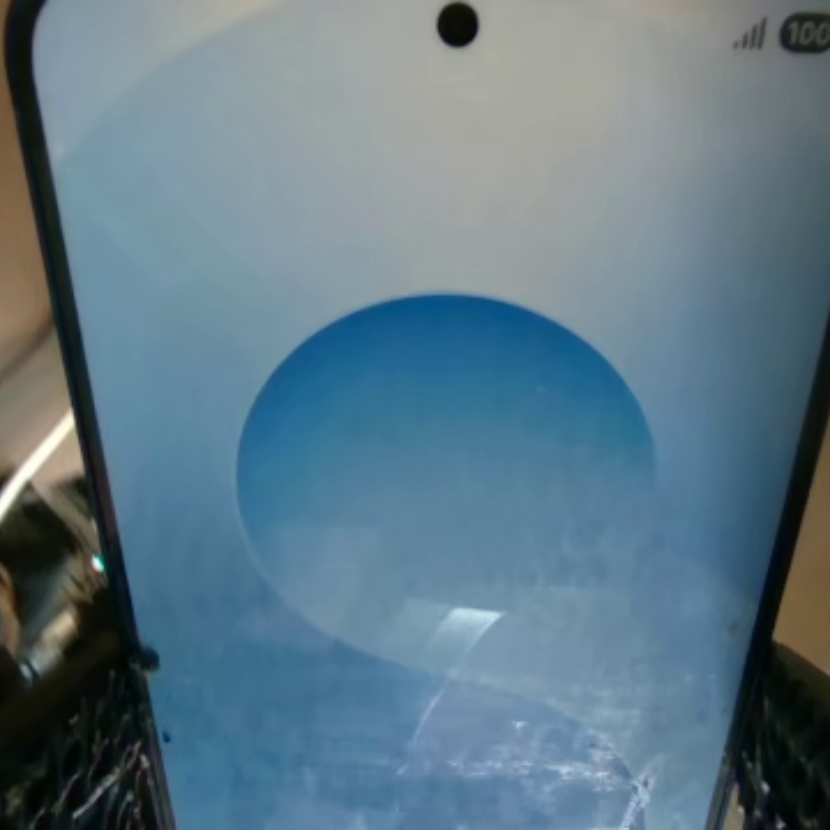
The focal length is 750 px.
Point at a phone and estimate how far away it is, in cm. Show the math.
Location: (457, 234)
Endpoints: (77, 415), (826, 415)
Apparent span = 826 - 77 = 749 px
Actual span ≈ 7.7 cm
Depth = focal length × actual span / apparent span = 750 × 7.7 / 749 = 7.7 cm
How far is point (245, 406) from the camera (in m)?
0.076
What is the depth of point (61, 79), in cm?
6.5
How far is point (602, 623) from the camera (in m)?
0.087
